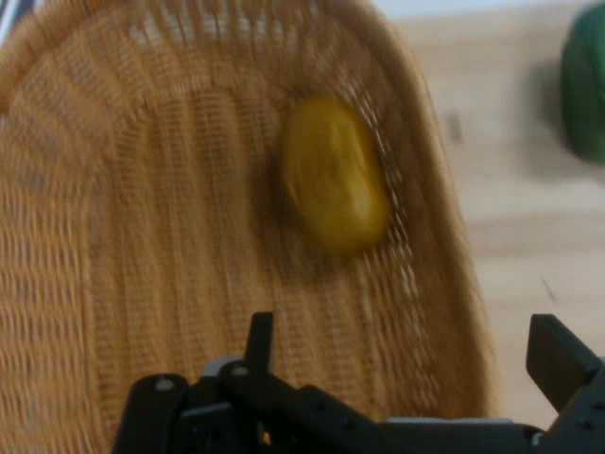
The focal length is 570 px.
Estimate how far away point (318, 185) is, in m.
0.298
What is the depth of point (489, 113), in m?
0.365
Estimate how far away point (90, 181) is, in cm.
36.9
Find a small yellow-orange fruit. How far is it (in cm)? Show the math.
Location: (336, 175)
Edges: (309, 98), (354, 253)
Span in pixels = √((354 - 309)² + (253 - 98)²) = 161 px
Physical span ≈ 9.0 cm
Depth = focal length × physical span / span in pixels = 570 × 9.0 / 161 = 31.9 cm
